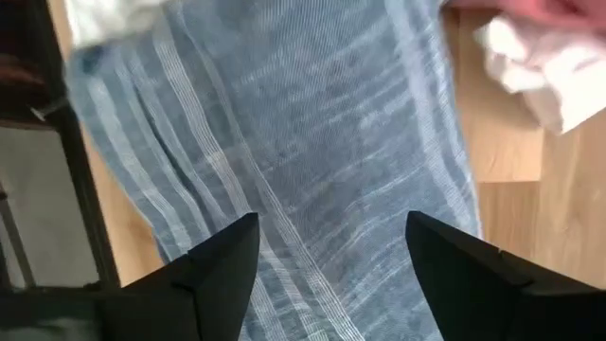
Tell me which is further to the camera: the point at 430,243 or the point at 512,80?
the point at 512,80

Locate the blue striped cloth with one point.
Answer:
(312,123)

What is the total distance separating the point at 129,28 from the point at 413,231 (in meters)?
0.222

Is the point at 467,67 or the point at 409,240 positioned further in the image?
the point at 467,67

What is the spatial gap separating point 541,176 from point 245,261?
0.176 m

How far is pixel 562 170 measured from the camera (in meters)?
0.171

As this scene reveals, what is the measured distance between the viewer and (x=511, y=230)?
0.184 m

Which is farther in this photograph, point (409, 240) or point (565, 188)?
point (565, 188)

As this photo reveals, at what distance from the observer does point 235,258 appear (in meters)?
0.078

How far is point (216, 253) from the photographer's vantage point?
0.239 feet

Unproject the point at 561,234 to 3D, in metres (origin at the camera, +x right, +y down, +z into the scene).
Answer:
(0.148, 0.037, 0.179)

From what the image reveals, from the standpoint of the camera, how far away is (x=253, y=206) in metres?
0.150

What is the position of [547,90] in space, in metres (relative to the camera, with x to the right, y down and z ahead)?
(0.117, -0.040, 0.149)

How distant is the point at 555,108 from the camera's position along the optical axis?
0.154m

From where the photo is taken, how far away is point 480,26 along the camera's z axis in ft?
0.540

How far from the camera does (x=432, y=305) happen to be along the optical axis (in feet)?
0.292

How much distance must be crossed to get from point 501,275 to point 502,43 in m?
0.128
